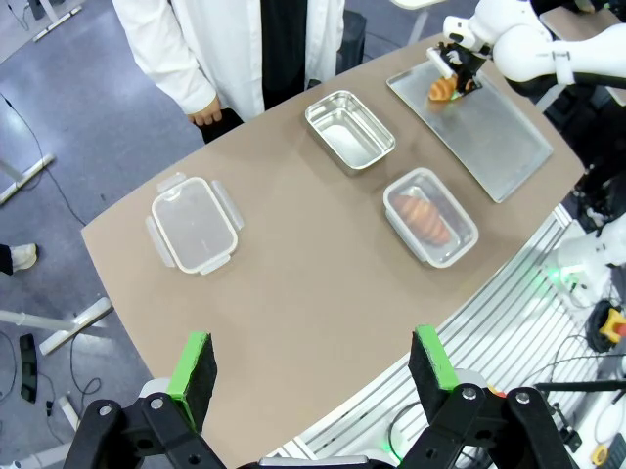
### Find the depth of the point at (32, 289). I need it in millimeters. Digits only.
1428

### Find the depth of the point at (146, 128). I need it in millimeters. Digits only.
1732

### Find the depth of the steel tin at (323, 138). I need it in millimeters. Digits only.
701

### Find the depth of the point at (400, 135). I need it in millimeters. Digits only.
781

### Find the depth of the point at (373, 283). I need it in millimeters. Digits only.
674

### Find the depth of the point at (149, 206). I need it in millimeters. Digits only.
690

